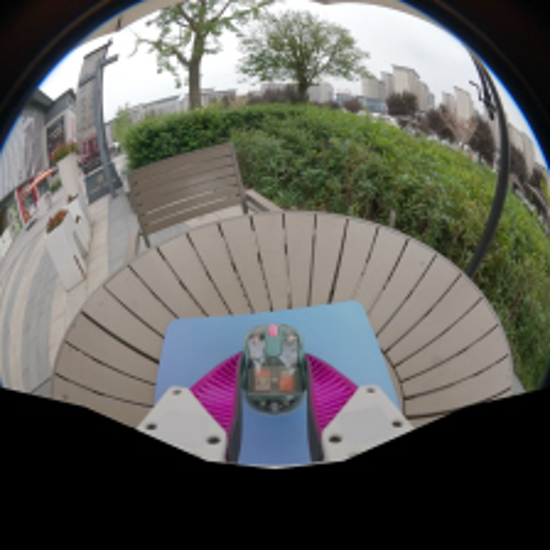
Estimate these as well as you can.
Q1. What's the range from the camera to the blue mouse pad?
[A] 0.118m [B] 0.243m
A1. B

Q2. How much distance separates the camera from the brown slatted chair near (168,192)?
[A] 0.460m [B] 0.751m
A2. B

